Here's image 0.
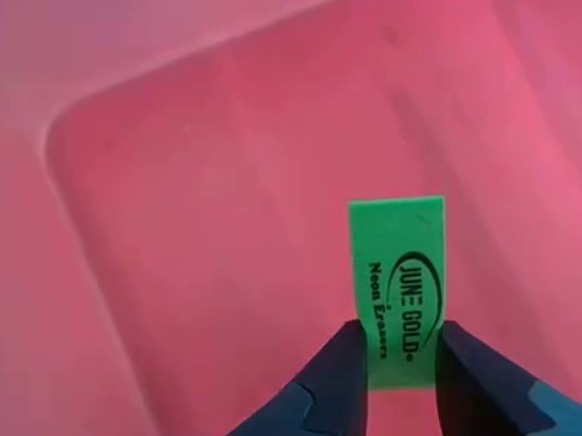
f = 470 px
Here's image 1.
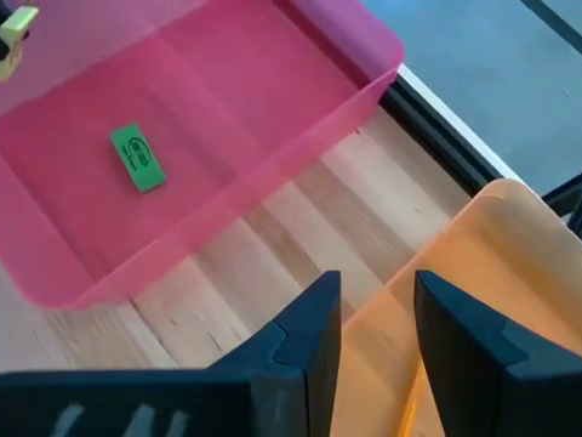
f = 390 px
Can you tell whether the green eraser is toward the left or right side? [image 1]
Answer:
left
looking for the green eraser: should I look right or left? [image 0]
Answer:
right
